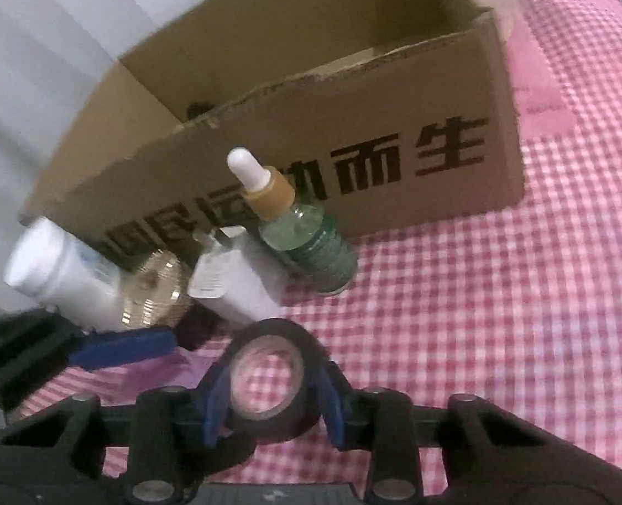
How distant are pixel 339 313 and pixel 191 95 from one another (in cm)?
29.2

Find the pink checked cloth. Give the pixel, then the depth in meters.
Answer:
(527, 311), 0.166 meters

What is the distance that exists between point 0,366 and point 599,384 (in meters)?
0.261

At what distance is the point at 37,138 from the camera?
1.065m

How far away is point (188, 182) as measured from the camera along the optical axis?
0.643 feet

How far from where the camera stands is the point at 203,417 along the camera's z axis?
0.286 feet

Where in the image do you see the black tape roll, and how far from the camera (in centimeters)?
[272, 383], 20.6 centimeters

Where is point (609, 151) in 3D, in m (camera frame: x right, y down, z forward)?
(0.168, -0.058, 0.180)

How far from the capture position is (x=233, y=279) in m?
0.200

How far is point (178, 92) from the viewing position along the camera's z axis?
1.259 feet

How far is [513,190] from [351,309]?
103 mm

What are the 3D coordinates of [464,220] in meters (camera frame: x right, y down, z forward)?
(0.080, -0.017, 0.206)

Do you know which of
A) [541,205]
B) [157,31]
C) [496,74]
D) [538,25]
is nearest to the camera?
[496,74]

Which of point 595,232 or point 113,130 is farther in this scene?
point 113,130

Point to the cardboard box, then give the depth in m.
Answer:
(333, 162), 0.182 m

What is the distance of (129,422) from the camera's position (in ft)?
0.265

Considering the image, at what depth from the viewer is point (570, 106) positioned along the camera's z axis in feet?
0.679

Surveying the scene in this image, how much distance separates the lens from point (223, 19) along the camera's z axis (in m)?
0.319

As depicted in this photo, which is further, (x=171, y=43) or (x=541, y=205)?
(x=171, y=43)

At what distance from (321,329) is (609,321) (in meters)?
0.143

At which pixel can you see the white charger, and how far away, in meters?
(231, 292), 0.199 meters
